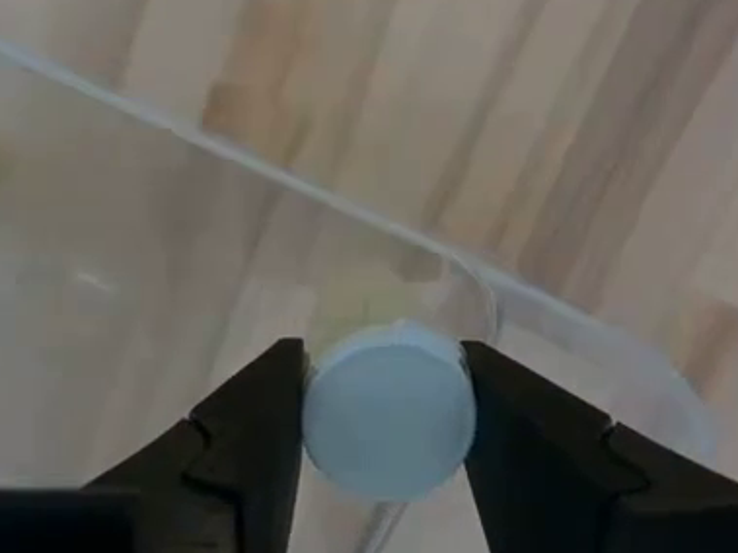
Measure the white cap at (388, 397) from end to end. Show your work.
Real size ≈ 2.6 cm
Opposite edges: (388, 328), (388, 499)
Size in the image = 499 - 328 = 171 px
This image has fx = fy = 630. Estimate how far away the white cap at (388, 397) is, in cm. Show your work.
Depth = focal length * real size / size in the image = 630 * 2.6 / 171 = 9.6 cm
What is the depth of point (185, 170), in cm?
16.3
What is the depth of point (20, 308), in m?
0.17
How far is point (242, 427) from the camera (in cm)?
7.3
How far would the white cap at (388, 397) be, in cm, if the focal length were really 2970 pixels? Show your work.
Depth = focal length * real size / size in the image = 2970 * 2.6 / 171 = 45.2 cm
